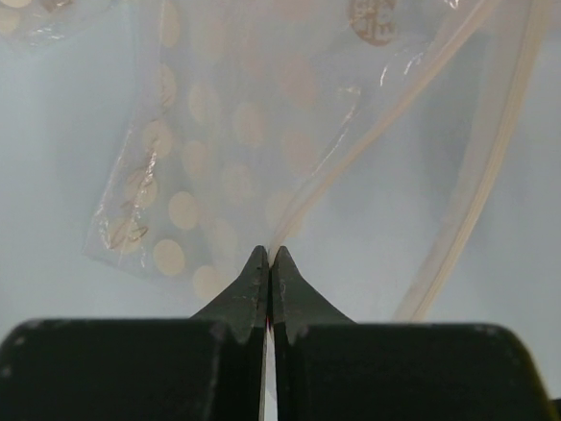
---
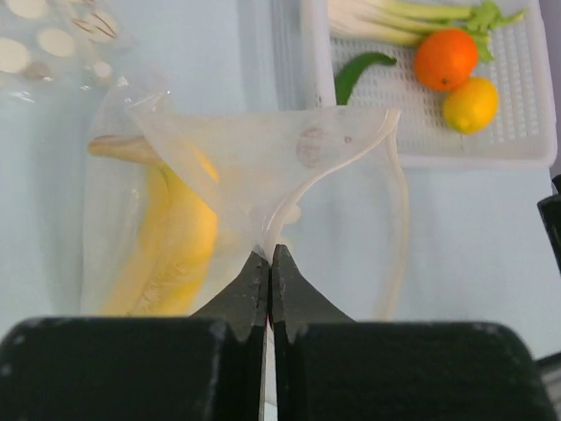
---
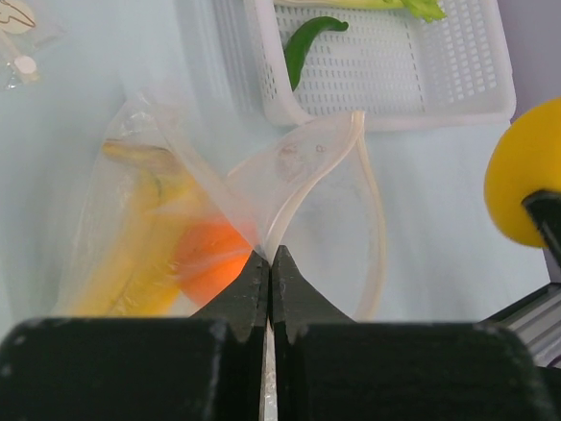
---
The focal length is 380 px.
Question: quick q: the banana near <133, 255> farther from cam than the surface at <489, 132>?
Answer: no

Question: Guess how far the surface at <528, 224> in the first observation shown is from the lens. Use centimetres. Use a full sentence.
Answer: From the look of it, the surface at <528, 224> in the first observation shown is 30.7cm from the camera.

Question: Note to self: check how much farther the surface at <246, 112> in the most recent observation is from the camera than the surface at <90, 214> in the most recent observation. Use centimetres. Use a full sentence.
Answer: Along the viewing axis, the surface at <246, 112> in the most recent observation lies beyond the surface at <90, 214> in the most recent observation by 8.5cm.

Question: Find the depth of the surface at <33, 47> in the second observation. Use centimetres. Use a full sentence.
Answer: The estimated depth of the surface at <33, 47> in the second observation from the camera is 32.3cm.

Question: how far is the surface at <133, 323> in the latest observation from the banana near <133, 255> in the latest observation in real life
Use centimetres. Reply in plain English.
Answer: Straight-line distance, the banana near <133, 255> in the latest observation to the surface at <133, 323> in the latest observation: 30.5cm.

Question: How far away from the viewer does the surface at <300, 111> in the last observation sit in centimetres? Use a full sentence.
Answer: The range from the camera to the surface at <300, 111> in the last observation is 32.3cm.

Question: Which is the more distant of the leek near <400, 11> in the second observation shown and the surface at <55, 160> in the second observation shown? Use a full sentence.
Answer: In terms of distance to the camera, between the leek near <400, 11> in the second observation shown and the surface at <55, 160> in the second observation shown the larger belongs to the leek near <400, 11> in the second observation shown.

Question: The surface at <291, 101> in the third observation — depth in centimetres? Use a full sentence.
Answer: The surface at <291, 101> in the third observation sits 32.0cm from the camera.

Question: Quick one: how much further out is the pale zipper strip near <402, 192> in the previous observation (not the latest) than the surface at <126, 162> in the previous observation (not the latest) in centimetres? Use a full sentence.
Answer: The range offset of the pale zipper strip near <402, 192> in the previous observation (not the latest) beyond the surface at <126, 162> in the previous observation (not the latest) is 16.0cm.

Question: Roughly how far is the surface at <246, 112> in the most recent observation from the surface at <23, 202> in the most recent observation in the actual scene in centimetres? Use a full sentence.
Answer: The real-world distance between the surface at <246, 112> in the most recent observation and the surface at <23, 202> in the most recent observation is approximately 22.9cm.

